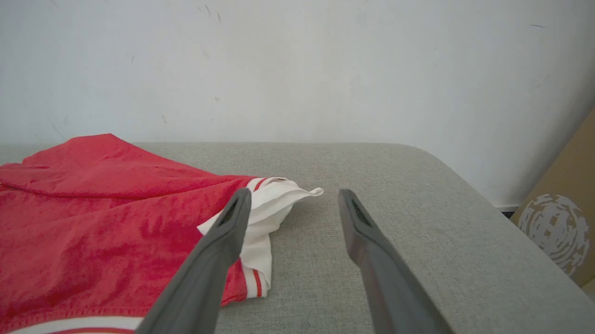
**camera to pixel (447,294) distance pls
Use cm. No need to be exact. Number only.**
19

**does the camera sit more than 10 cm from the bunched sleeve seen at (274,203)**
Yes

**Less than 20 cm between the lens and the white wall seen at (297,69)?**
No

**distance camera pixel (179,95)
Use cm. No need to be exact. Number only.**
48

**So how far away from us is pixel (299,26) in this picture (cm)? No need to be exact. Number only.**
42

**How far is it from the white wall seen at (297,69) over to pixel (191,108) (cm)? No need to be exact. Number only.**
24

